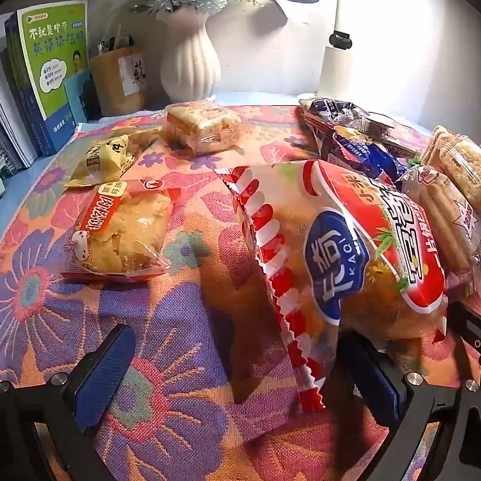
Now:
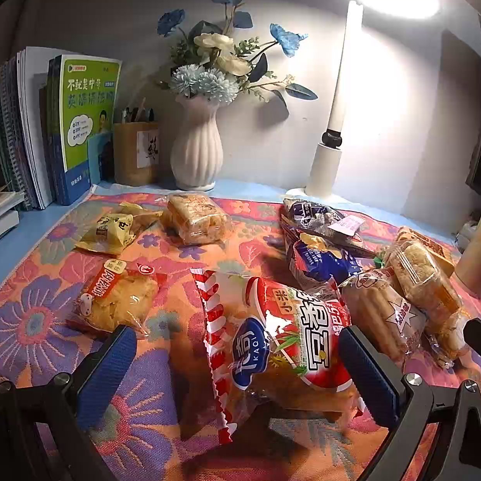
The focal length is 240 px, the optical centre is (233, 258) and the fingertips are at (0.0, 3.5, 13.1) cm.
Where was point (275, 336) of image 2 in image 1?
[369, 236]
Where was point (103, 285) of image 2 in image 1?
[100, 215]
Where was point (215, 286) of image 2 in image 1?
[253, 184]
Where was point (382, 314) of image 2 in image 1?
[447, 216]
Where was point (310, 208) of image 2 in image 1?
[335, 104]
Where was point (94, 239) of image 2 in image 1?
[85, 172]
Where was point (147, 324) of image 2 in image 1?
[165, 254]
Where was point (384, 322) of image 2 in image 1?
[451, 225]
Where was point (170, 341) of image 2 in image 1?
[198, 270]
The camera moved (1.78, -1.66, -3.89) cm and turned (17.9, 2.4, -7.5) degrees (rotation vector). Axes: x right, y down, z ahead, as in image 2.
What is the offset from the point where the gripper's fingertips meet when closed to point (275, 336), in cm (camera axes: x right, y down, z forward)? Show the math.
Match in image 1: (369, 236)
Lens distortion: too large to triangulate
Estimated depth ≈ 10.0 cm
Right of the camera ≈ 1.8 cm
Down from the camera ≈ 3.4 cm
Offset = (right, down, depth) - fingertips = (1.8, 3.4, 10.0) - (0.0, 3.5, 13.1) = (1.8, -0.1, -3.1) cm
Between the fingers? maybe
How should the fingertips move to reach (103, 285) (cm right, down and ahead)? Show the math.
Match in image 1: (100, 215)
Lens distortion: too large to triangulate
Estimated depth ≈ 15.1 cm
Right of the camera ≈ -9.2 cm
Down from the camera ≈ 1.9 cm
Offset = (right, down, depth) - fingertips = (-9.2, 1.9, 15.1) - (0.0, 3.5, 13.1) = (-9.2, -1.6, 2.0) cm
Between the fingers? no
